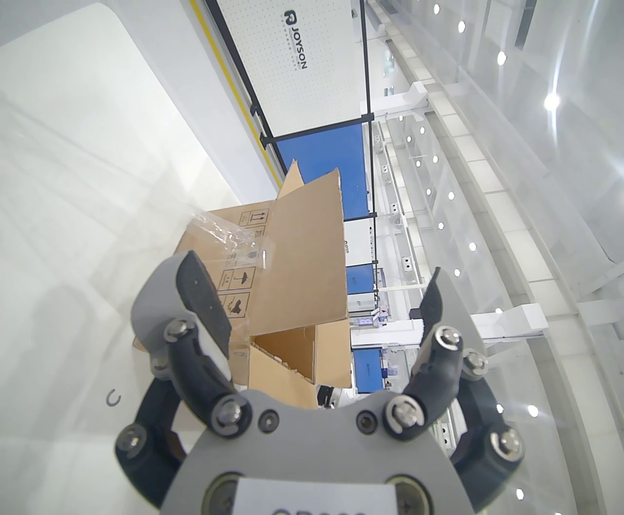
<question>distance from camera to pixel x=282, y=24, in m?</question>
<answer>Approximately 1.65 meters</answer>
<question>Depth to pixel x=539, y=110, please. Answer in m.</question>
<answer>Approximately 3.78 meters</answer>
<question>Work out how much farther pixel x=495, y=249 lies from the camera than pixel x=140, y=349 does. Answer in m.</question>
<answer>Approximately 4.74 meters</answer>
<question>Is pixel x=152, y=453 in excess of 0.032 meters from the lens?</question>
<answer>Yes</answer>
<question>Give the depth of pixel x=126, y=455 relative to the camera. Answer in m.</question>
<answer>Approximately 0.06 meters</answer>
<question>How far away from the viewer does pixel x=495, y=172 sit, in m?</question>
<answer>Approximately 5.04 meters</answer>
